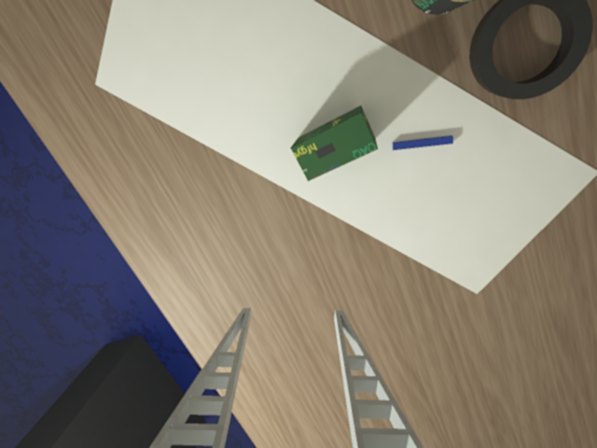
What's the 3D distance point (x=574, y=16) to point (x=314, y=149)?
0.29 meters

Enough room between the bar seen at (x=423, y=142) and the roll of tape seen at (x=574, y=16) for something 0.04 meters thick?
yes

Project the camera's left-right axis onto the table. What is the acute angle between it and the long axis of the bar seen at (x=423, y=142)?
9 deg

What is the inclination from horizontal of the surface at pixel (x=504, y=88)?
0 deg

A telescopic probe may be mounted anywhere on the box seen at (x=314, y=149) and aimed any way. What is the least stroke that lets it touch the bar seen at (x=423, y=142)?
0.02 meters

